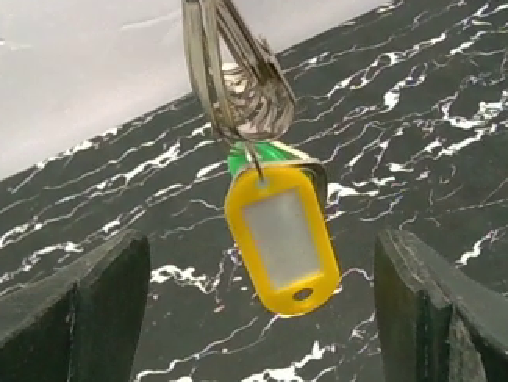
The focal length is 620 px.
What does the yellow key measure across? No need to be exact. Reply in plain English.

My estimate is 0.02 meters.

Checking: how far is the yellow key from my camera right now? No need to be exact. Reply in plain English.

0.14 meters, roughly.

